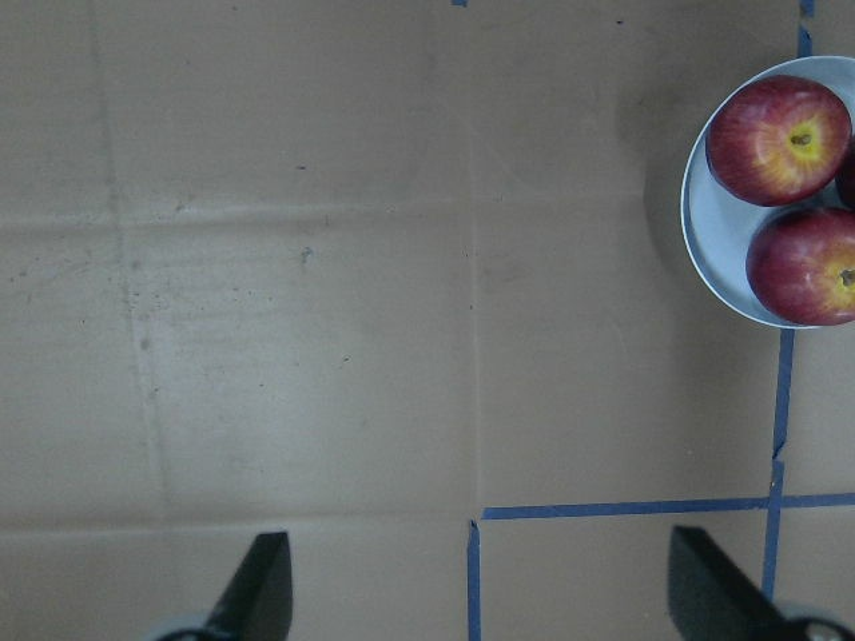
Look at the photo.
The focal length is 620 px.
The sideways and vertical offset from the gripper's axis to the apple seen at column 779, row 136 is 7.6 inches to the right and 5.6 inches up.
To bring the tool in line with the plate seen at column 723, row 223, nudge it right.
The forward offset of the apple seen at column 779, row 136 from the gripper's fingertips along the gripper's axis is 8.7 inches.
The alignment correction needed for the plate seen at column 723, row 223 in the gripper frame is 7.6 inches to the right and 3.7 inches up.
